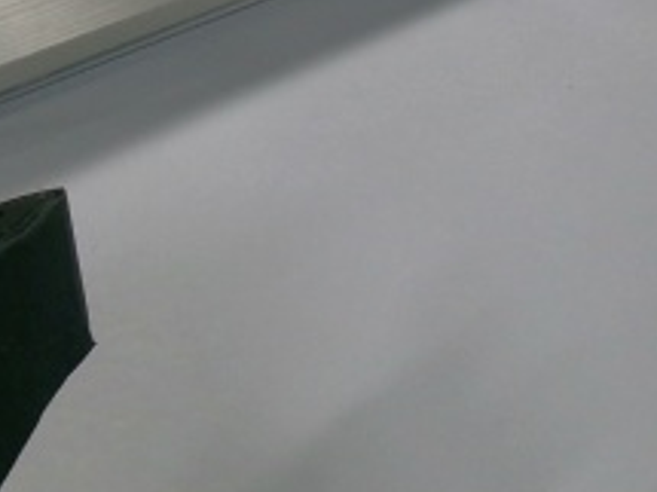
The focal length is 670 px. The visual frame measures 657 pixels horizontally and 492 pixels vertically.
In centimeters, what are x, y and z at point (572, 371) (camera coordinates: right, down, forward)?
(6.3, 3.2, 17.0)

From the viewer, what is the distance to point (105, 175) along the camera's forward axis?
206mm

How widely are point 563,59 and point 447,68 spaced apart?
0.047 m

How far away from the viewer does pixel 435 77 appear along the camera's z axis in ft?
0.802

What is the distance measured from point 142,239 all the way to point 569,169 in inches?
5.40

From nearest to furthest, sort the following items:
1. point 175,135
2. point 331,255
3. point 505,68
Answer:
point 331,255, point 175,135, point 505,68

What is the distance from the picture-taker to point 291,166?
0.213 metres

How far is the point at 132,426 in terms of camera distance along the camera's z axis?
0.156 m

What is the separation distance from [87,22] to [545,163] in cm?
16.4

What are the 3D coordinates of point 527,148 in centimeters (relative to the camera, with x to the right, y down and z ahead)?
(6.7, -3.3, 22.3)

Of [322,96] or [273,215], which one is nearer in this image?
[273,215]

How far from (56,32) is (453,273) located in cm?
15.7

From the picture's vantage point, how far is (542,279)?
0.188 metres

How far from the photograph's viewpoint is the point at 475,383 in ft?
0.547

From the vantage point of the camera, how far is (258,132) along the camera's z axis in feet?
0.727

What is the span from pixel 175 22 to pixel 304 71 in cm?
5.1

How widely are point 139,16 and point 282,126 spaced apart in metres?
0.067

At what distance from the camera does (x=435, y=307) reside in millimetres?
181

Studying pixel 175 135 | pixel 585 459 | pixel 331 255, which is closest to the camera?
pixel 585 459

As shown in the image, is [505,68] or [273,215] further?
[505,68]

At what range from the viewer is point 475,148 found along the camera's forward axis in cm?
22.2

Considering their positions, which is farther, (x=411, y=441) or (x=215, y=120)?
(x=215, y=120)

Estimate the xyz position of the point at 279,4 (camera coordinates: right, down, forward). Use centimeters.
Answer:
(-2.0, -9.8, 26.9)
